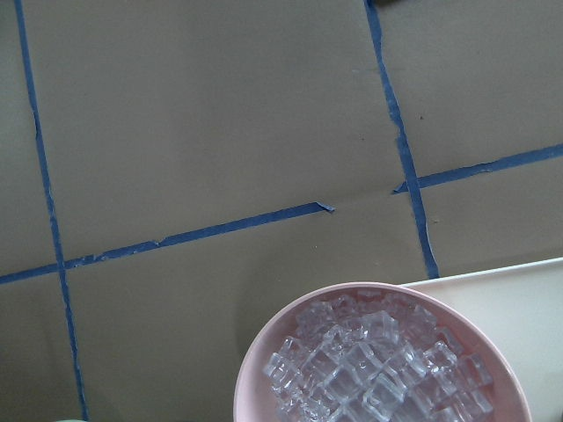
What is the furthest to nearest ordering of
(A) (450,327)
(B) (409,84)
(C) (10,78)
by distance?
1. (C) (10,78)
2. (B) (409,84)
3. (A) (450,327)

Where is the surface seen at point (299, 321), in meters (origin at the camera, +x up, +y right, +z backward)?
(-0.092, 0.014, -0.335)

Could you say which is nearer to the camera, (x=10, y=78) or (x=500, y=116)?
(x=500, y=116)

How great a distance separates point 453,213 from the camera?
1.198 ft

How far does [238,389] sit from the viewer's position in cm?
30.3

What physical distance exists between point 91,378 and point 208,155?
11.20 inches

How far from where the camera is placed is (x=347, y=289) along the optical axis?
0.970ft

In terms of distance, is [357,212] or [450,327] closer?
[450,327]

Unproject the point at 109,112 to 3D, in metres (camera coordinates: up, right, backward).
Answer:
(0.111, -0.197, -0.463)

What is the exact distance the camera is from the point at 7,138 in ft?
1.64

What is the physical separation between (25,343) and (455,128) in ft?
1.74

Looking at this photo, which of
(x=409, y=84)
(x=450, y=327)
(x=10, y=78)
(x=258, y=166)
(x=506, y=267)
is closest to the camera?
(x=450, y=327)

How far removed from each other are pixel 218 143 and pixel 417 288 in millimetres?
243

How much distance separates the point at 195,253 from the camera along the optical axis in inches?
16.92

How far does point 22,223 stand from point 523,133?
0.55 metres

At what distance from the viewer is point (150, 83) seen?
450 mm

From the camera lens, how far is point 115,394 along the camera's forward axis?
45.0 centimetres

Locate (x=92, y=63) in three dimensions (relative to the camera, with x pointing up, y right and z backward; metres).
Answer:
(0.169, -0.220, -0.471)

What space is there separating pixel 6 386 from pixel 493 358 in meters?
0.54

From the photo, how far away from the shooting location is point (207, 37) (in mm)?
434

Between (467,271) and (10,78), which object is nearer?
(467,271)

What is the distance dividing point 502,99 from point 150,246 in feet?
1.23

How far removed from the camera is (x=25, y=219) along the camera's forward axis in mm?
489
